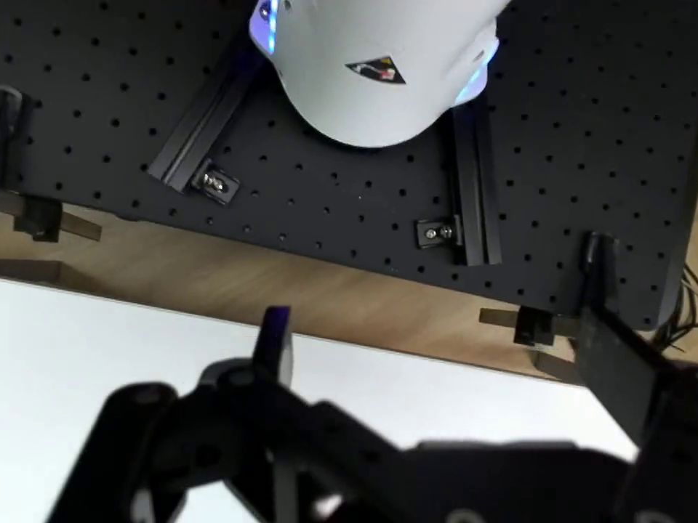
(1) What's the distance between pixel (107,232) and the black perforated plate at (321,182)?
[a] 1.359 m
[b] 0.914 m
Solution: b
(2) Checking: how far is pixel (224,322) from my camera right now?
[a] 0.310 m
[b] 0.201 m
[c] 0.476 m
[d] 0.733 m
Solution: c
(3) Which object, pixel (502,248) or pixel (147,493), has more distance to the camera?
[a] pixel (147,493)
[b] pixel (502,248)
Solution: b
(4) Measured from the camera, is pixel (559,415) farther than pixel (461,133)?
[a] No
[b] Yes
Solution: b
